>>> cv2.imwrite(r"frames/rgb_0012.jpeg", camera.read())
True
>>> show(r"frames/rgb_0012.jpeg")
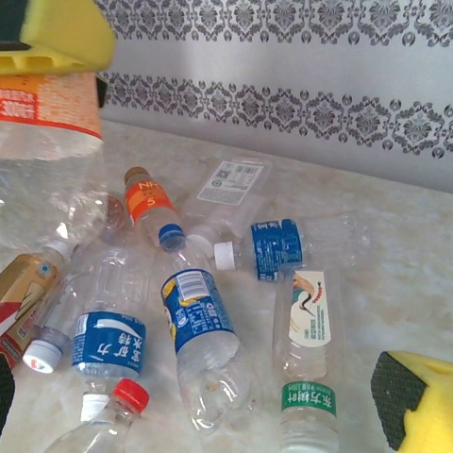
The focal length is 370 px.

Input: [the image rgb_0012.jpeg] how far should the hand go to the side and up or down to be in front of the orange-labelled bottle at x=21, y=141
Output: 0.066m left, 0.041m up
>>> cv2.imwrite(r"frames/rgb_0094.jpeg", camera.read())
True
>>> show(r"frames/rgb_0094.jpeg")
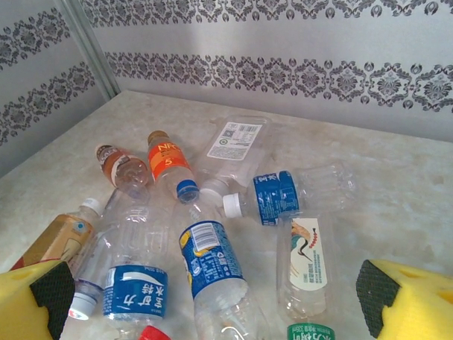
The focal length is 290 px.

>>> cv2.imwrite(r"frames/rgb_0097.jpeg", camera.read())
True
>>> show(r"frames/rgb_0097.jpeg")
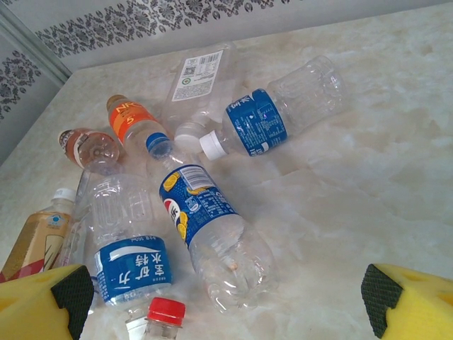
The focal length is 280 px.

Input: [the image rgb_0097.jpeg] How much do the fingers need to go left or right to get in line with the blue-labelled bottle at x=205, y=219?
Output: 0.018m left
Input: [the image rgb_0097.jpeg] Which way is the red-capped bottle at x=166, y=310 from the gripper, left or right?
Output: Left
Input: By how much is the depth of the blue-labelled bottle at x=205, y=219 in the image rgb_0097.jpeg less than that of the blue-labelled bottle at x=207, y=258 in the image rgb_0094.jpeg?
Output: 0.063m
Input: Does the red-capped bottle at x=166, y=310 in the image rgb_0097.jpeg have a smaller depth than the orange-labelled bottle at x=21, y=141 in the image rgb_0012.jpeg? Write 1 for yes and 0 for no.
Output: 0
